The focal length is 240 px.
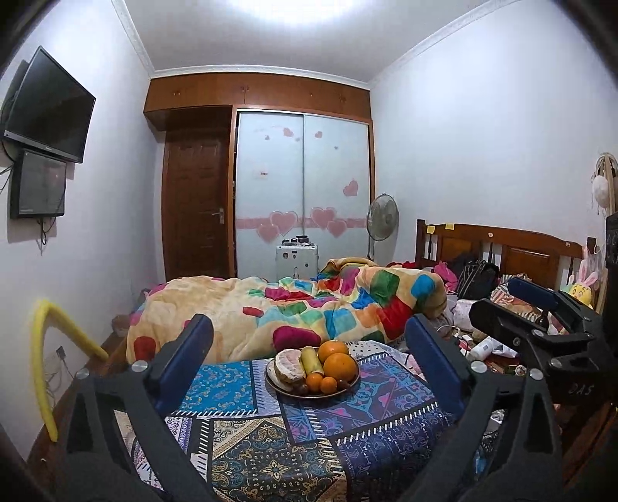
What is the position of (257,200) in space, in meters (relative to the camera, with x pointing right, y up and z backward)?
(-0.518, 0.473, -2.266)

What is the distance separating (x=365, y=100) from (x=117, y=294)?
328.4 centimetres

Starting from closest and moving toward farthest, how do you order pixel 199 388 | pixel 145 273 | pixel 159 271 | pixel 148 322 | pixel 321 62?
pixel 199 388 → pixel 148 322 → pixel 321 62 → pixel 145 273 → pixel 159 271

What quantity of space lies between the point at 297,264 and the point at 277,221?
55.8cm

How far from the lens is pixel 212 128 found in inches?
100.05

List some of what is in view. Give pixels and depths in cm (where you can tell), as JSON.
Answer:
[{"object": "colourful blanket", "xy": [309, 304], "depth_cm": 96.1}, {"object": "yellow foam tube", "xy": [38, 367]}, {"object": "patterned cloth", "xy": [270, 443], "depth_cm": 26.3}, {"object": "banana", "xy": [310, 360], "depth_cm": 45.7}, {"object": "peeled pomelo", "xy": [288, 367], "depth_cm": 40.3}, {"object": "wooden headboard", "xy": [505, 245], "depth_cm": 106.9}]

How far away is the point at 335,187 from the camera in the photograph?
8.024 feet

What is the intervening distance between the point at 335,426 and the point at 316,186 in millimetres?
2286

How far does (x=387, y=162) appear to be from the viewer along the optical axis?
2.27 meters

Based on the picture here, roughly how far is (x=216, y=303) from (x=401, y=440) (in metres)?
0.85

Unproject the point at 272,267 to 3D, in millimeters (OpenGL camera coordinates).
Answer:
(-372, -179, -2353)

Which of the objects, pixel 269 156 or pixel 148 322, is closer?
pixel 148 322

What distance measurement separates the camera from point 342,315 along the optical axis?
865mm

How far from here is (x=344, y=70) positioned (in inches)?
82.30

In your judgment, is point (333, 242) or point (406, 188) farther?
point (333, 242)

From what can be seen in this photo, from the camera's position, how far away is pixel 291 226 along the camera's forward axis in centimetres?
237.5

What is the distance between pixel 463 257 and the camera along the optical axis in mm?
1297

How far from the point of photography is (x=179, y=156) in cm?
248.6
